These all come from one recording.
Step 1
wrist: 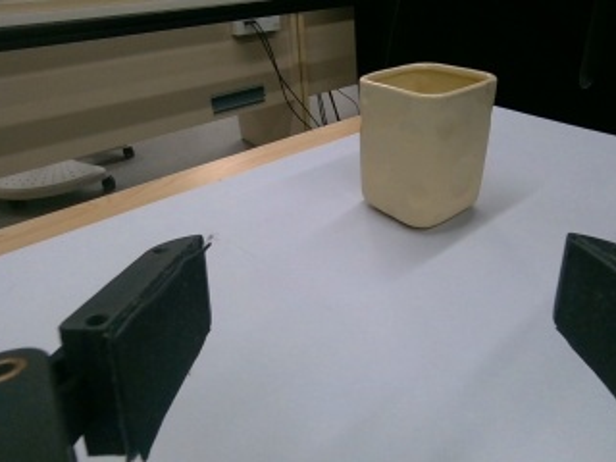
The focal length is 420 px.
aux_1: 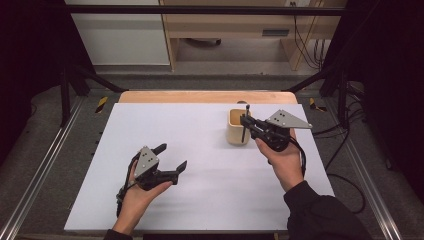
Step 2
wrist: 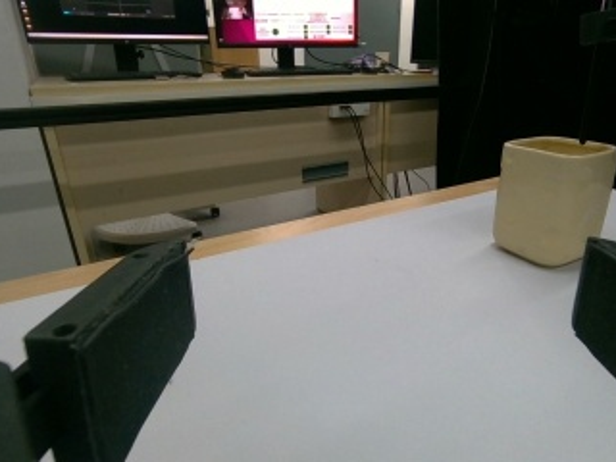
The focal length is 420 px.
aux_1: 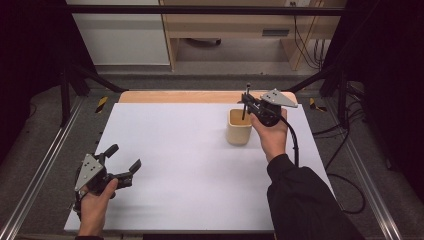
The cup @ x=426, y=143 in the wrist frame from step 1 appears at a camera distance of 283 millimetres.
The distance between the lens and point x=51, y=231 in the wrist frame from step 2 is 1300 millimetres.
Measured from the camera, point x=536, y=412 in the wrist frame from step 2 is 226 millimetres away.
